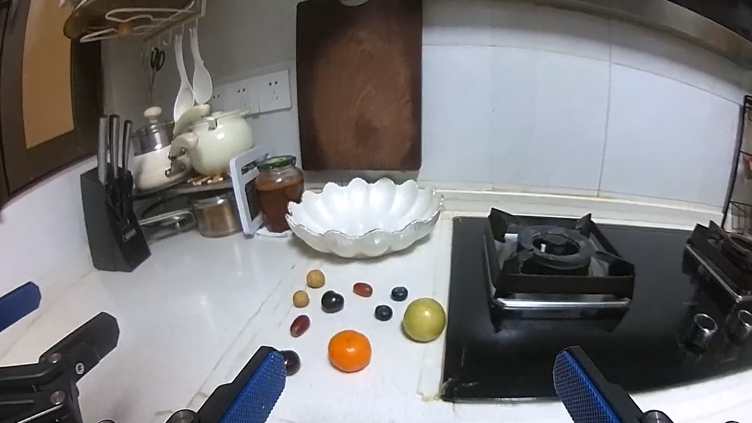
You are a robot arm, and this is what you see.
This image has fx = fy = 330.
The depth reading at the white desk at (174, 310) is 16 inches.
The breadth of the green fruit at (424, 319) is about 2 inches.
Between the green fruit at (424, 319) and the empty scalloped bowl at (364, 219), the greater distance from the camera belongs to the empty scalloped bowl.
